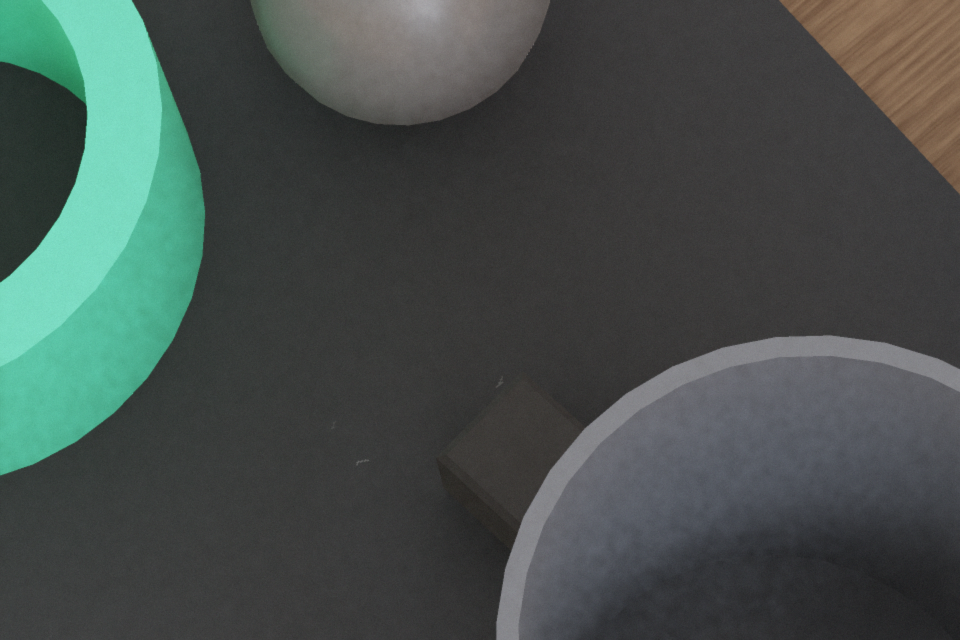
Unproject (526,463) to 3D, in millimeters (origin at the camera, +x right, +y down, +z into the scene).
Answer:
(8, 25, 442)

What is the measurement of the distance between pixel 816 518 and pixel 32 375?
13.7cm

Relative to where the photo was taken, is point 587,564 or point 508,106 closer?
point 587,564

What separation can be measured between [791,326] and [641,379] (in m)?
0.030

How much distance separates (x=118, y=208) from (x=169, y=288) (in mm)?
33

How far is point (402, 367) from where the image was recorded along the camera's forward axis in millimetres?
473

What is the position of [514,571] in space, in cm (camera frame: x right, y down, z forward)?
(0.5, 3.4, 34.2)

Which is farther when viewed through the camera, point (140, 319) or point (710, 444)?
point (140, 319)

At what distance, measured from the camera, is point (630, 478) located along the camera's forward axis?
37.7 centimetres

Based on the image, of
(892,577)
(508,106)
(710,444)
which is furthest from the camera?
(508,106)

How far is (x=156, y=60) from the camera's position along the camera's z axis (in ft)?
1.474

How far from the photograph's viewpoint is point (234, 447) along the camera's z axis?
47.0 cm

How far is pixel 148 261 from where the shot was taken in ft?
1.468

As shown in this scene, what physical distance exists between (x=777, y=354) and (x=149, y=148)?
0.137m

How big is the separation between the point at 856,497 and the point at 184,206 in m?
0.137

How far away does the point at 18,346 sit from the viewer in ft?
1.402

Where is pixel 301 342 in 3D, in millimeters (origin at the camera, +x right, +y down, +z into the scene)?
(-34, 4, 476)

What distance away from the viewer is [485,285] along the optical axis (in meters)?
0.478

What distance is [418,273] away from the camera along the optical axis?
1.573 feet

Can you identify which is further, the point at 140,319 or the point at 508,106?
the point at 508,106

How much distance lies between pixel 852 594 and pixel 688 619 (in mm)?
30

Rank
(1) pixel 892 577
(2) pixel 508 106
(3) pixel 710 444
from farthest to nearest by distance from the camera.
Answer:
(2) pixel 508 106 → (1) pixel 892 577 → (3) pixel 710 444

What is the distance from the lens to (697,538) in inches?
17.07
